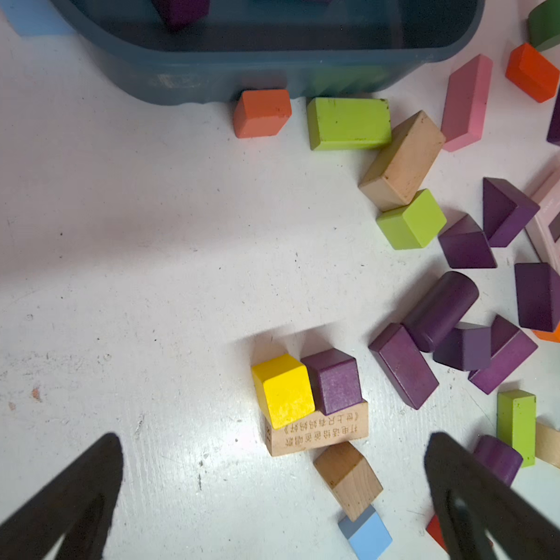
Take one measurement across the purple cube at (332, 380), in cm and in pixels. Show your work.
Actual size ~ 3.2 cm
Edges: (311, 387), (357, 372)
Apparent size = sqrt((357 - 311)**2 + (387 - 372)**2) = 48 px
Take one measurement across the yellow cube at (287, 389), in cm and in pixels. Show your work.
Actual size ~ 3.2 cm
Edges: (258, 400), (309, 381)
Apparent size = sqrt((309 - 258)**2 + (400 - 381)**2) = 54 px
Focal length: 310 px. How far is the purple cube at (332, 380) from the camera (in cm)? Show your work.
Distance = focal length * actual size / apparent size = 310 * 3.2 / 48 = 20.7 cm
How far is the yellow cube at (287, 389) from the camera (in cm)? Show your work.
Distance = focal length * actual size / apparent size = 310 * 3.2 / 54 = 18.4 cm
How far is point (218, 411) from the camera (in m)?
0.207
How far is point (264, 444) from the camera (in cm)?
21.7
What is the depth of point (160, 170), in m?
0.193
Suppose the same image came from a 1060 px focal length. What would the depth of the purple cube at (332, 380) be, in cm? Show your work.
Distance = focal length * actual size / apparent size = 1060 * 3.2 / 48 = 70.7 cm
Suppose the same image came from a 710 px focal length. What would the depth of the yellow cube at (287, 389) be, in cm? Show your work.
Distance = focal length * actual size / apparent size = 710 * 3.2 / 54 = 42.1 cm
